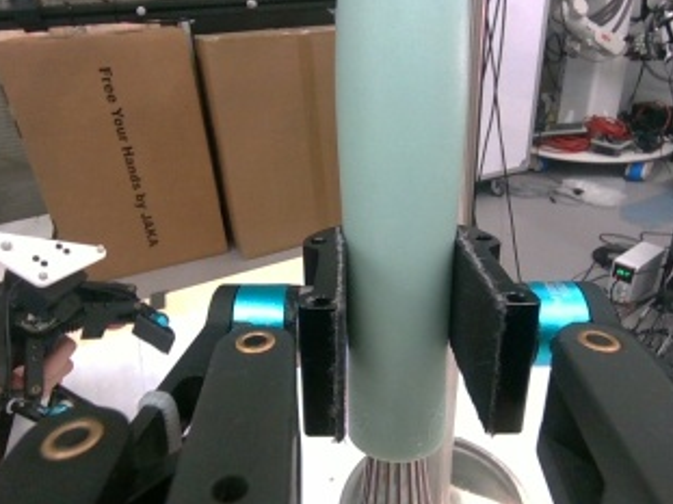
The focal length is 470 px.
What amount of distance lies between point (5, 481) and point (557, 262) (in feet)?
6.752

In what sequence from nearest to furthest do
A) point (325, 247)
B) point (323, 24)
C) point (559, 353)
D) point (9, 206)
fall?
1. point (559, 353)
2. point (325, 247)
3. point (323, 24)
4. point (9, 206)

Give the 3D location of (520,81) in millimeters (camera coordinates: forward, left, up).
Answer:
(2482, -987, 917)

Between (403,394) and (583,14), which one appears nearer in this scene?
(403,394)

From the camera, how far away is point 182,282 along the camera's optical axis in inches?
77.38

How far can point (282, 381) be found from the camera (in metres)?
0.061

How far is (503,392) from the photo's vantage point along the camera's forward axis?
77 mm

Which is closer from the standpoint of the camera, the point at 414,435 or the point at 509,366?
the point at 509,366

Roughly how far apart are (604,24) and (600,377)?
294.8 centimetres

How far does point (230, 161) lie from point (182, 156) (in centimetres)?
19.5

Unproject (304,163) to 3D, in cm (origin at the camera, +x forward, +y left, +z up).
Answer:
(201.9, 13.8, 38.0)

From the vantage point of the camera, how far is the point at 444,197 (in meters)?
0.089

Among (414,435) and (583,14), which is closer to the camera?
(414,435)

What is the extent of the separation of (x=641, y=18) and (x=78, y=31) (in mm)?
2650

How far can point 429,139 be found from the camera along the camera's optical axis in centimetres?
8.4

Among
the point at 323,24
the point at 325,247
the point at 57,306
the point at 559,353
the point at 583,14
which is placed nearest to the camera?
the point at 559,353

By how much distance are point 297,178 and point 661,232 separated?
1.605m

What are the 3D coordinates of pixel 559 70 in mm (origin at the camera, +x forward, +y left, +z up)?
(2744, -1327, 1082)

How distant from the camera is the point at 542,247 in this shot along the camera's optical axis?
6.551ft

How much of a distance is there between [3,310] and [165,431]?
0.378 meters

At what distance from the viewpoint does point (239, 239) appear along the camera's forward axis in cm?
205.0

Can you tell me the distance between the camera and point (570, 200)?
237.9 cm

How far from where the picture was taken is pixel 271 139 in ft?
6.286
